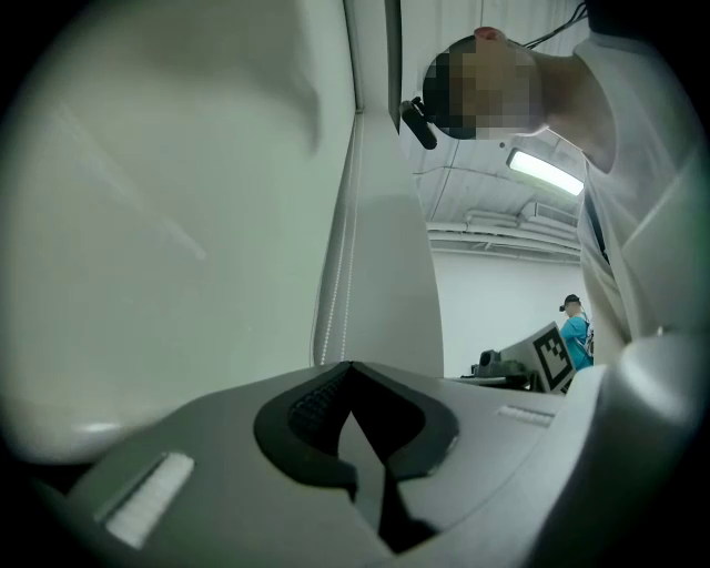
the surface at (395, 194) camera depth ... 0.415 m
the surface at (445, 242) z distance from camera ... 2.120 m
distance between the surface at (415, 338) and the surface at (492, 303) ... 2.335 m
